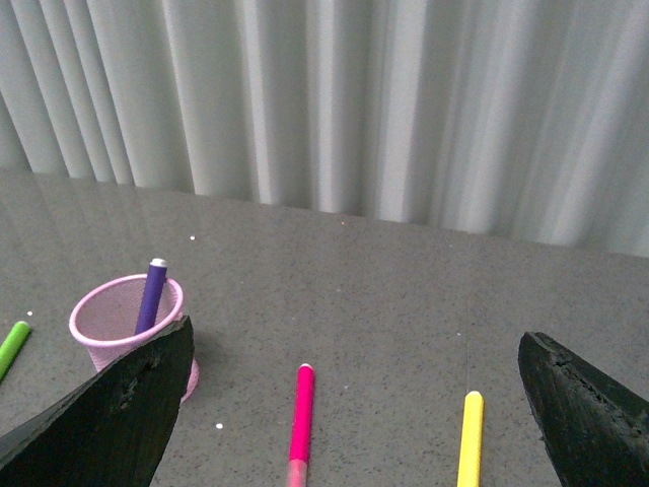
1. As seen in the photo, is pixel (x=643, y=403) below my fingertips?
yes
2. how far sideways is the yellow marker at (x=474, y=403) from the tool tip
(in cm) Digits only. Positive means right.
+12.3
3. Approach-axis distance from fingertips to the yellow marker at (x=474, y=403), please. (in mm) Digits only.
163
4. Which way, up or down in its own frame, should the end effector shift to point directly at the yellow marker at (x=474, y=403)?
down
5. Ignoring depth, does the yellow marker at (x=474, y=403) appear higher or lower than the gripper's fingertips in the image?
lower
